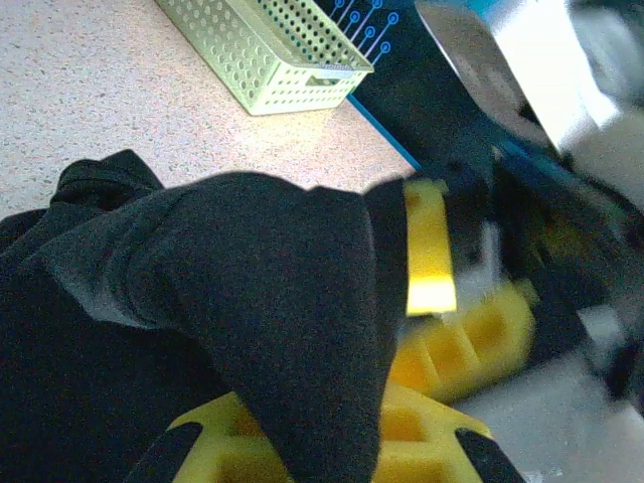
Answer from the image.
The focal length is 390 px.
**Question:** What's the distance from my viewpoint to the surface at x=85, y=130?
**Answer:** 0.328 m

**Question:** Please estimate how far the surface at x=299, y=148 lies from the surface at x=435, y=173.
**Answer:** 0.364 m

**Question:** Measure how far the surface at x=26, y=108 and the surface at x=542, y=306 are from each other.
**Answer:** 0.380 m

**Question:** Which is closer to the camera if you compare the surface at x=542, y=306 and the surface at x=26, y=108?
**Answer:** the surface at x=542, y=306

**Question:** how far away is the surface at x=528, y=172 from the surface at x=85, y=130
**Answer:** 0.343 m

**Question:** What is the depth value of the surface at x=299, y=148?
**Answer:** 0.492 m

